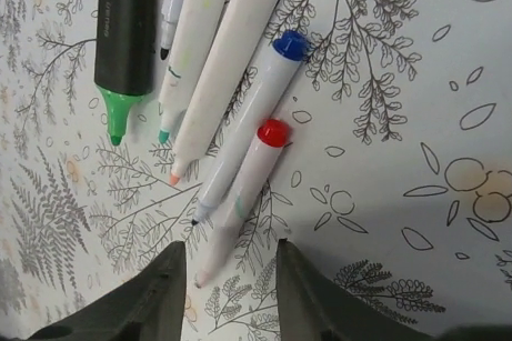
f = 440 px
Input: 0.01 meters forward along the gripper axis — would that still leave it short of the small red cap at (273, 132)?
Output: Yes
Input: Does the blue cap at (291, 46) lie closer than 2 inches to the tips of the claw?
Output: No
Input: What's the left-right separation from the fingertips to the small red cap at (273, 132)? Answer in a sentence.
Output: The side offset from the fingertips to the small red cap at (273, 132) works out to 13 millimeters right.
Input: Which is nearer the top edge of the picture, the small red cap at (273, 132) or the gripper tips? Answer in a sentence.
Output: The small red cap at (273, 132) is nearer the top of the picture than the gripper tips.
